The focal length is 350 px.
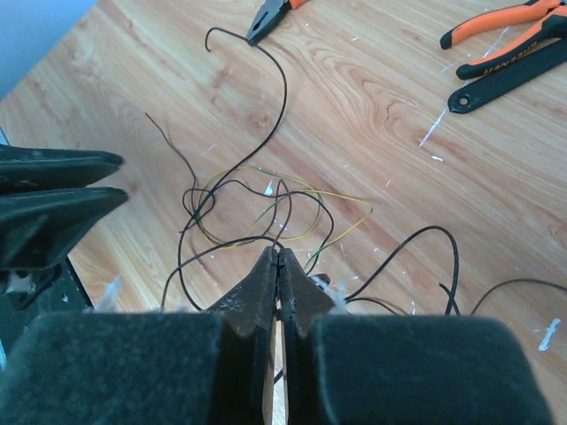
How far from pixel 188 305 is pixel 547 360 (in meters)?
0.296

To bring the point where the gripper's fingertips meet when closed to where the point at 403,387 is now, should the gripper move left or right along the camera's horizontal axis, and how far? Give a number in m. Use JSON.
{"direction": "right", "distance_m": 0.017}

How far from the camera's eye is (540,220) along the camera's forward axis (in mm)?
264

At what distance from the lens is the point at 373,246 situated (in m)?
0.300

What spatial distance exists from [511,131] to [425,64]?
4.08 inches

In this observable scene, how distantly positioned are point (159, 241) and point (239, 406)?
349mm

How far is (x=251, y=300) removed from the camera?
0.289 ft

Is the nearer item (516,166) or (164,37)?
(516,166)

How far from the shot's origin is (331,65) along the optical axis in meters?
0.371

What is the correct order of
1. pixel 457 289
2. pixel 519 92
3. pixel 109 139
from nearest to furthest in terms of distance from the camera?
pixel 457 289 < pixel 519 92 < pixel 109 139

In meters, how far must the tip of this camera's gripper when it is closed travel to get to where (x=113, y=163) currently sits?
0.090

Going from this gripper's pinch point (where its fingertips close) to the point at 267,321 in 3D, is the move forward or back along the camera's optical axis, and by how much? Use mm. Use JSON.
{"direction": "back", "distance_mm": 77}

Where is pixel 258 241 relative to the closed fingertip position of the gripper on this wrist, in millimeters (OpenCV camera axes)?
(-16, 11, 188)

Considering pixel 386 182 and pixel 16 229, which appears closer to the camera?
pixel 16 229

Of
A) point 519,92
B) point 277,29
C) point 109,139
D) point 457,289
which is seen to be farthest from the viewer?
point 109,139

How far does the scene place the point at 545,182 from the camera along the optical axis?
0.271m

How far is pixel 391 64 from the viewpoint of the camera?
347 mm

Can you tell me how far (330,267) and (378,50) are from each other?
23.2 centimetres

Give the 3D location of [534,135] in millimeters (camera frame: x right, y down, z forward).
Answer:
(211, -63, 284)

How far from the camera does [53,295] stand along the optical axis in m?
0.403

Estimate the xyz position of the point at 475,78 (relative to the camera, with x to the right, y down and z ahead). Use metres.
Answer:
(0.179, -0.121, 0.313)

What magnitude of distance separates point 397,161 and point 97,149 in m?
0.378

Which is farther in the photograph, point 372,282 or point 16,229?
point 372,282

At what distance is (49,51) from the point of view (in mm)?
592

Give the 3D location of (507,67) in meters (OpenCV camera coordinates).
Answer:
(0.199, -0.125, 0.299)

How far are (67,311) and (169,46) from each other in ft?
1.180

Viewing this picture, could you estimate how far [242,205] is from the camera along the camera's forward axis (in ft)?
1.164
